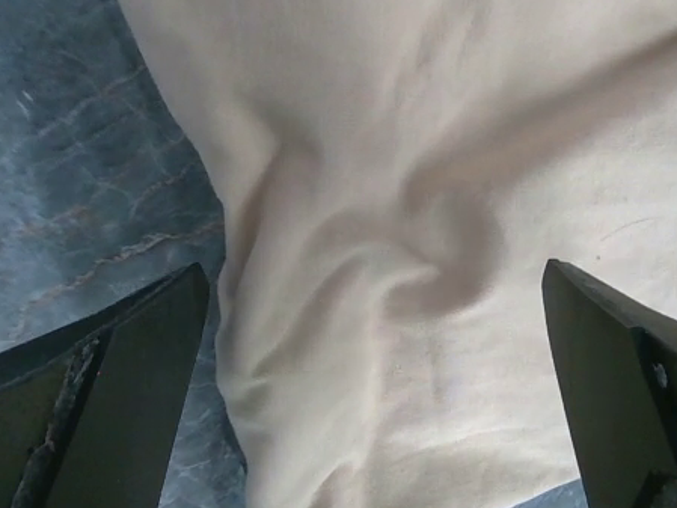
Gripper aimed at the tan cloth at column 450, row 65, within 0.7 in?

no

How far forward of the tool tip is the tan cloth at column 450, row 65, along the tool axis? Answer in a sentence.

Depth-wise, along the approach, the tan cloth at column 450, row 65 lies in front of the fingers by 4.2 cm.

